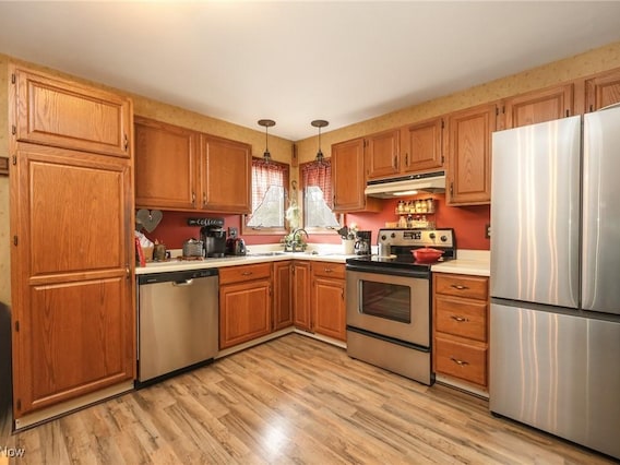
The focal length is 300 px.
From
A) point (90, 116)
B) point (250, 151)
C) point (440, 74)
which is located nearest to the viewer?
point (90, 116)

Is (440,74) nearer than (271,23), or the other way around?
(271,23)

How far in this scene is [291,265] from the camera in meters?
3.50

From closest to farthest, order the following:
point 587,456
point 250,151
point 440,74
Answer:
point 587,456 < point 440,74 < point 250,151

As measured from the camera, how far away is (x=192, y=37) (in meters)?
2.01

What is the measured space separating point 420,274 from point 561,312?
901 millimetres

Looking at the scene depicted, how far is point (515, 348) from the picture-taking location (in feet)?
6.17

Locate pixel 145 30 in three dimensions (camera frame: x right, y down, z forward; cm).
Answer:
(-105, -130, 194)

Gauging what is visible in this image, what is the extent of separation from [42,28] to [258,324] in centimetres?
283

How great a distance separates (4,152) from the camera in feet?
7.20

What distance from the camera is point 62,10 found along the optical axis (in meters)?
1.77

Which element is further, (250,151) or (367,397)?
(250,151)

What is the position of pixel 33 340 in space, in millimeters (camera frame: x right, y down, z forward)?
(-1737, 675, 1910)

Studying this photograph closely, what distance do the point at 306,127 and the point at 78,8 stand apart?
2.42 metres

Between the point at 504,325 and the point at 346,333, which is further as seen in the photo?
the point at 346,333

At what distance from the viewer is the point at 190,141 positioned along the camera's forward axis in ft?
9.60

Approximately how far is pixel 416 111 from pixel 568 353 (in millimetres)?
2439

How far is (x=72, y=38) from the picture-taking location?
203 cm

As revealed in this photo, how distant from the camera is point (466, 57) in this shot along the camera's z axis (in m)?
2.25

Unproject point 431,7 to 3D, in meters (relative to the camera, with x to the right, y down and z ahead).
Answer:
(0.70, -1.30, 1.73)

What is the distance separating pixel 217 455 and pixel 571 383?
202 cm

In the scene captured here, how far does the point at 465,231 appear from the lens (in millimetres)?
2831

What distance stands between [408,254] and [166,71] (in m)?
2.79
